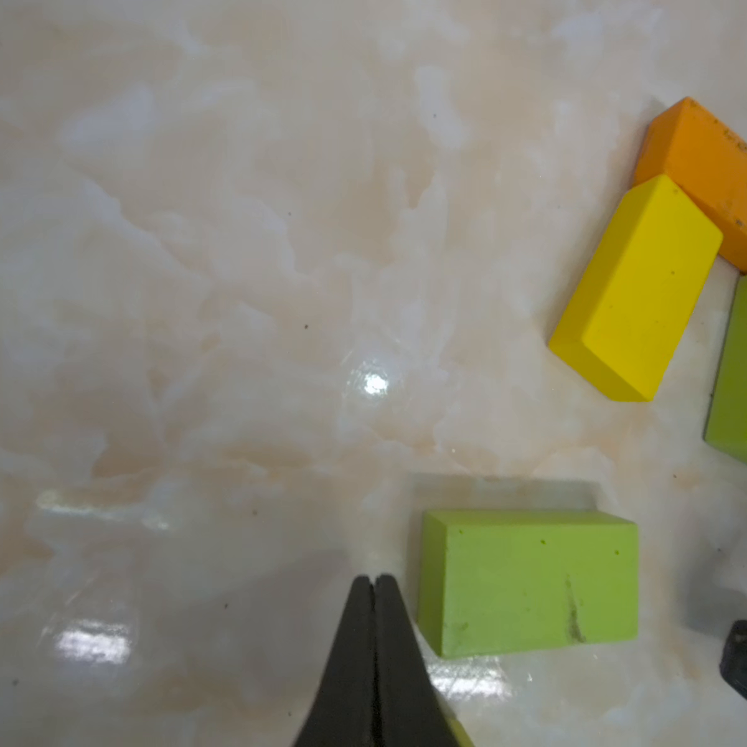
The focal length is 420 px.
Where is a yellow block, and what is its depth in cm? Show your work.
Location: (628, 312)
Opposite edges: (590, 262), (690, 313)
Span in pixels = √((690 - 590)² + (313 - 262)²) = 112 px
True span ≈ 3.3 cm
Depth = focal length · true span / span in pixels = 420 · 3.3 / 112 = 12.4 cm
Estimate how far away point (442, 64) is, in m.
0.13
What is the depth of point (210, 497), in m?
0.10
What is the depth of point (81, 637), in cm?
9.3
